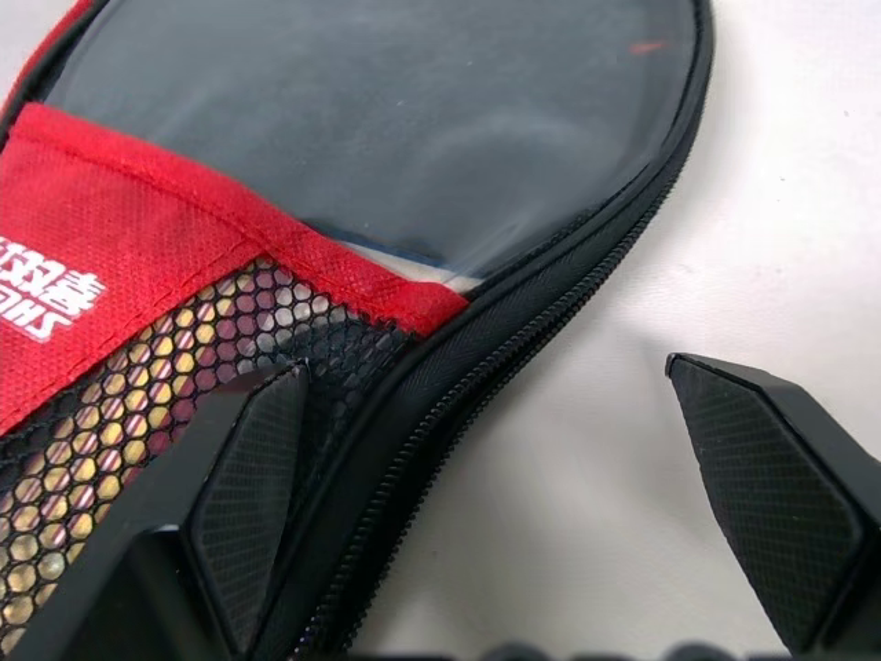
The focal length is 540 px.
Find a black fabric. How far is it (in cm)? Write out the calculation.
Location: (435, 131)
Edge pixels: (145, 137), (662, 137)
Size in the image = 662 - 145 = 517 px
Physical size: about 12.2 cm
Depth = focal length * physical size / size in the image = 540 * 12.2 / 517 = 12.7 cm
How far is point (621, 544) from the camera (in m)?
0.105
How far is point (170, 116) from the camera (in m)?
0.134
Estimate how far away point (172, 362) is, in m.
0.103
